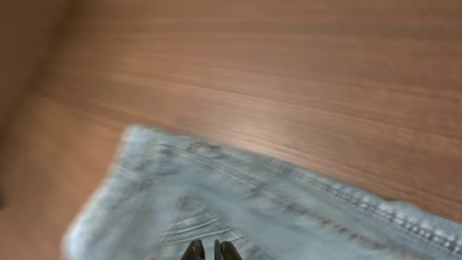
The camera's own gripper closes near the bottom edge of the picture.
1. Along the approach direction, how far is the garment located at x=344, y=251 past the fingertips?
9.3cm
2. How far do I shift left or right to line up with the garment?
Right: 9.2cm
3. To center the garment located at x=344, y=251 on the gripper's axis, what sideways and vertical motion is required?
Right: 9.2cm; down: 8.8cm
